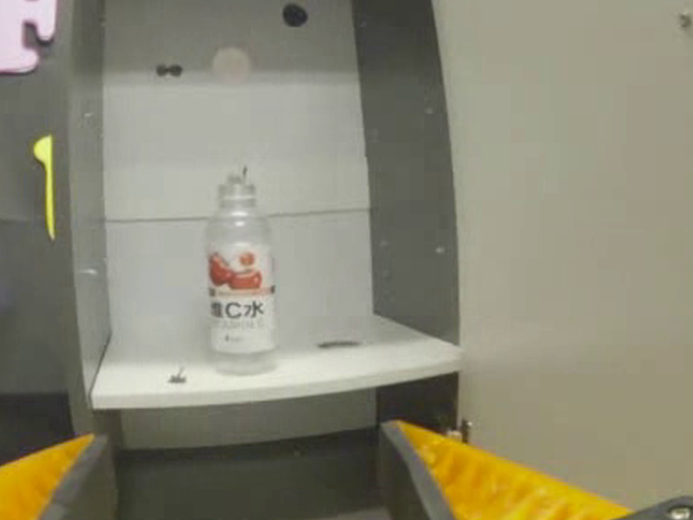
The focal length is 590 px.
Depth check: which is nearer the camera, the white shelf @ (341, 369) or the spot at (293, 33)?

white shelf @ (341, 369)

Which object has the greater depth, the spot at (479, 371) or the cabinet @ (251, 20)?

cabinet @ (251, 20)

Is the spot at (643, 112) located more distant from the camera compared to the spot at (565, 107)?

no

